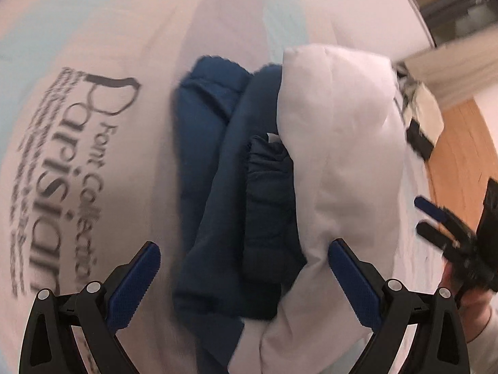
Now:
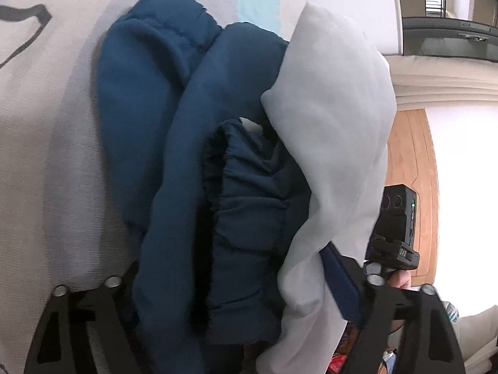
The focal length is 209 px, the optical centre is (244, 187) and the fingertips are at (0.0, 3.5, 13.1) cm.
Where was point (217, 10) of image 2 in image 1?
[252, 60]
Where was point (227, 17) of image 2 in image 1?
[261, 62]
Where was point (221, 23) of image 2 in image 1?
[252, 72]
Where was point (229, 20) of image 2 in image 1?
[261, 65]
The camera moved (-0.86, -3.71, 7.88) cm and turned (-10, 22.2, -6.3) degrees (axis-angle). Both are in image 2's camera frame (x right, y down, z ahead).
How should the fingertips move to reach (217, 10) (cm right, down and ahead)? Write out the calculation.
Match in image 1: (252, 60)
Lens distortion: too large to triangulate
Estimated depth ≈ 17.9 cm
Right of the camera ≈ -3.2 cm
Down from the camera ≈ -20.8 cm
From the fingertips = (right, down, depth) - fingertips = (-3.2, -20.8, 17.9) - (0.0, 3.5, 13.1) = (-3.2, -24.3, 4.8) cm
Would closing now pinch that exact spot? no
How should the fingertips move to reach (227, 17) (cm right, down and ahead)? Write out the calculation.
Match in image 1: (261, 62)
Lens distortion: too large to triangulate
Estimated depth ≈ 19.7 cm
Right of the camera ≈ -2.1 cm
Down from the camera ≈ -21.1 cm
From the fingertips = (right, down, depth) - fingertips = (-2.1, -21.1, 19.7) - (0.0, 3.5, 13.1) = (-2.1, -24.6, 6.6) cm
Would closing now pinch that exact spot? no
